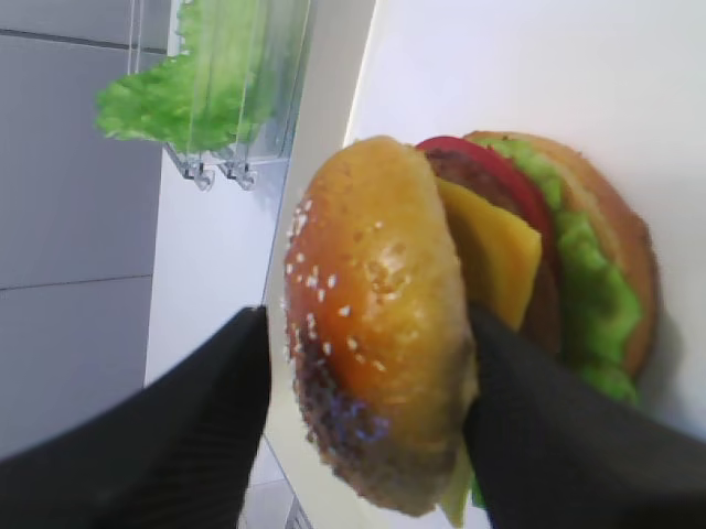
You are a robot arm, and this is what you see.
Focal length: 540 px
Q: How far away does the surface at (487,120) sit from the point where this was shot (millimeters)?
A: Roughly 201mm
Q: How far would I have to move to get from the surface at (469,399) to the surface at (487,120) in a straight line (millimeters)?
A: Roughly 125mm
Q: From where this photo was taken, how far away is the surface at (635,66) (millimeters)?
A: Roughly 154mm
Q: Let me know the depth of the surface at (472,338). I need it in millimeters.
A: Roughly 102mm
Q: Straight-line distance, the surface at (635,66) to the surface at (524,473) (millimeters)?
A: Roughly 125mm
